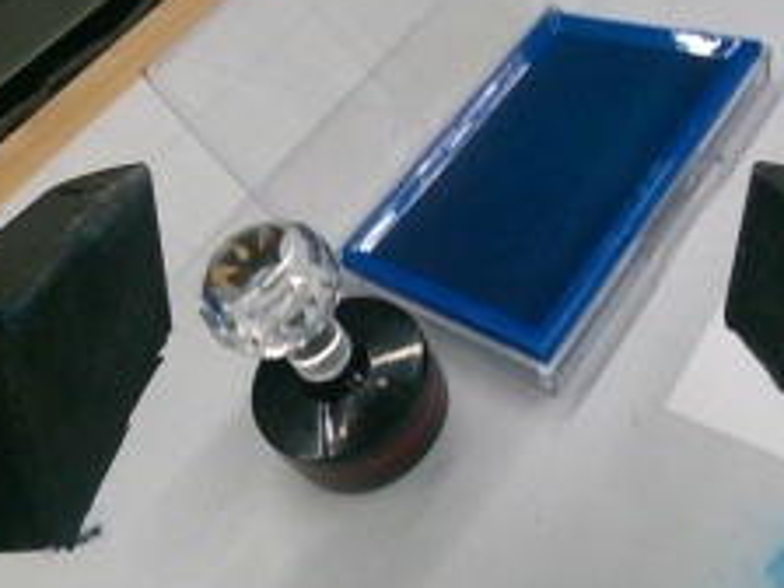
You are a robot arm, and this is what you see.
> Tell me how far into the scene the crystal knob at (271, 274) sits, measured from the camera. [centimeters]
Around 16.7 cm
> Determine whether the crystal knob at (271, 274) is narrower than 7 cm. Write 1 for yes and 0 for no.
1
